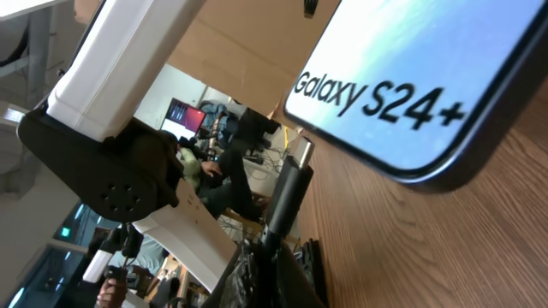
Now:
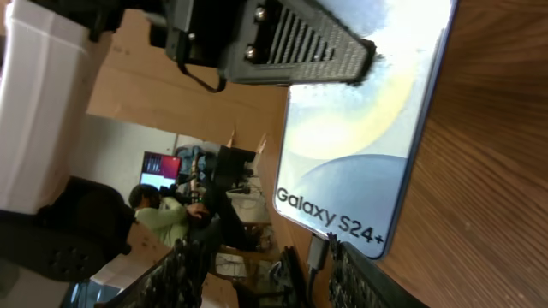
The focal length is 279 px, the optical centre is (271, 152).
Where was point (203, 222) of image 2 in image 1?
[214, 182]
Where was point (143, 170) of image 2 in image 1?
[166, 116]
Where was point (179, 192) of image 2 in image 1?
[197, 146]
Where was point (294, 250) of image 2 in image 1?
[319, 244]
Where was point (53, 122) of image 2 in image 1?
[141, 59]
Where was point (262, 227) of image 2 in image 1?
[268, 201]
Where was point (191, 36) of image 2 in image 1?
moved
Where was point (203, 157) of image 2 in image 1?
[225, 117]
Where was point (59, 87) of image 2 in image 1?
[160, 20]
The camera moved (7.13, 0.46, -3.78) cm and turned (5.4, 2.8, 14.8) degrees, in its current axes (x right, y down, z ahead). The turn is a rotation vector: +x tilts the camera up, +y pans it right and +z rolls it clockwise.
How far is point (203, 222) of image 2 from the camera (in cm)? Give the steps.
Same point in image 1: (214, 182)
Lens distortion: small
Without the rotation = (214, 182) rotated by (-5.4, -2.8, -14.8) degrees = (212, 225)
Parallax in x = 212 - 203 = 9 px, too small to triangulate
Depth ~ 196.4 cm
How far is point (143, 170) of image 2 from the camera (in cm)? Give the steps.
Same point in image 1: (166, 116)
Lens distortion: small
Without the rotation = (166, 116) rotated by (-5.4, -2.8, -14.8) degrees = (148, 172)
Parallax in x = 148 - 143 = 5 px, too small to triangulate
Depth ~ 241.2 cm
